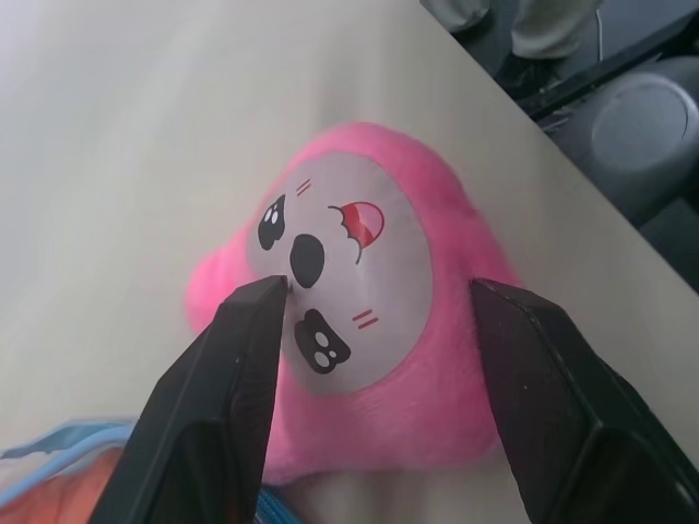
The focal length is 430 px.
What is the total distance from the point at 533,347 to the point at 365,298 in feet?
0.114

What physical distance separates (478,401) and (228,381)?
0.051 m

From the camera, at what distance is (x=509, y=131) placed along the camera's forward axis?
7.14 inches

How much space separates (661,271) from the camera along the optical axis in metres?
0.144

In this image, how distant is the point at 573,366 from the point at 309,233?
64mm

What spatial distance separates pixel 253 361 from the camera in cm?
7.2

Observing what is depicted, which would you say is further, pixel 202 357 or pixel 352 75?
pixel 352 75

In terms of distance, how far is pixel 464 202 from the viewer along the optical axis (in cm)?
11.0

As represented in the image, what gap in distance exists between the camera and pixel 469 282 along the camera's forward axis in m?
0.098

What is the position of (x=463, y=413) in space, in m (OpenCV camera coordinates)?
(0.023, 0.030, 0.085)

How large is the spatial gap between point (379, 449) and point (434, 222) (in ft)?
0.164

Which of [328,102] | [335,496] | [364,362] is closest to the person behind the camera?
[364,362]

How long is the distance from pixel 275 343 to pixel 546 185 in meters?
0.127

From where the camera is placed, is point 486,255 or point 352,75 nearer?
point 486,255

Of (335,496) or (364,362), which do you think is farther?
(335,496)

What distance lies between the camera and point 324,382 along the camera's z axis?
98mm

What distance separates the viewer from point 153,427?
5.9 cm

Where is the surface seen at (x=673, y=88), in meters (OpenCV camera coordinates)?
(0.199, -0.108, 0.261)

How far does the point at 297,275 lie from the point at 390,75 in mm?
143

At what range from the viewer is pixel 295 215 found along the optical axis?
0.111 metres

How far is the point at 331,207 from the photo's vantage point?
10.3 centimetres

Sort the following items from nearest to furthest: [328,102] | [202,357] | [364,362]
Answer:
[202,357], [364,362], [328,102]

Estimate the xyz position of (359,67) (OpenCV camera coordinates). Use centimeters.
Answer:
(0.5, -9.9, 21.5)
